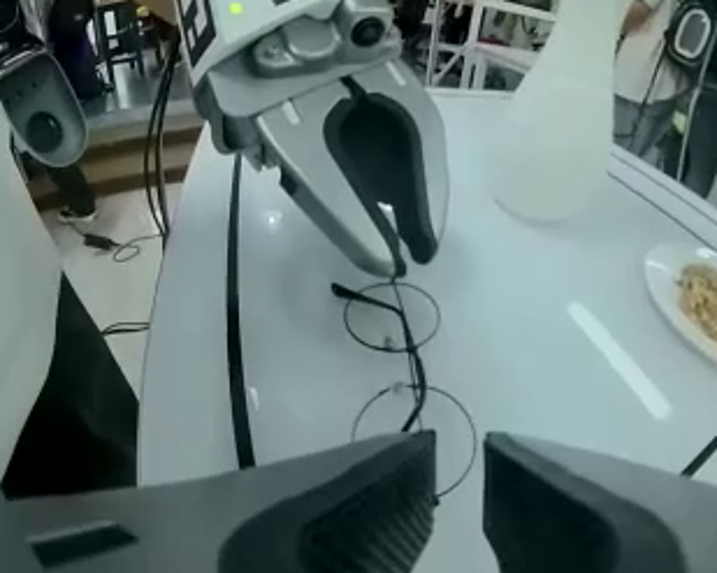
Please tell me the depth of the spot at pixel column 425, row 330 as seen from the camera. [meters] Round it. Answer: approx. 0.21 meters
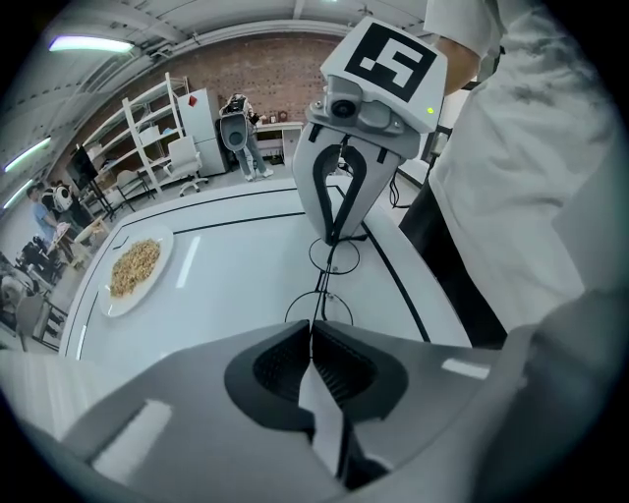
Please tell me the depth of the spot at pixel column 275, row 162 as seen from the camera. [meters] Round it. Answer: approx. 2.68 meters
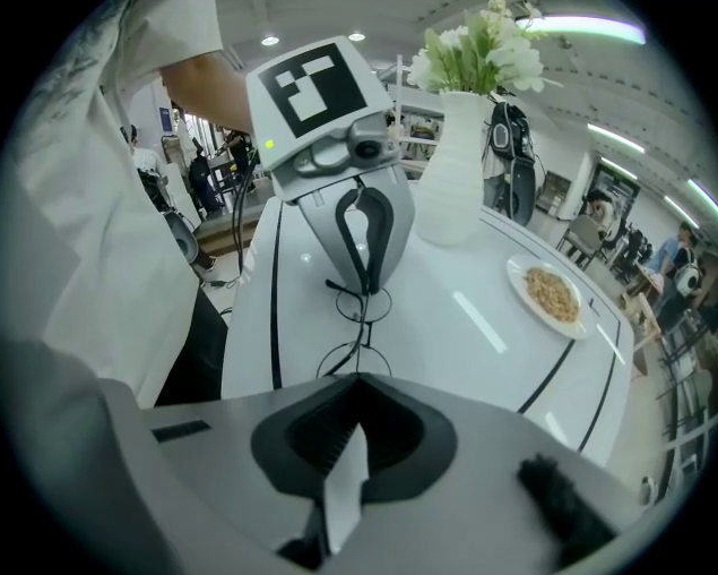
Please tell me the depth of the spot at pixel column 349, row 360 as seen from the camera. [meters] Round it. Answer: approx. 0.14 meters
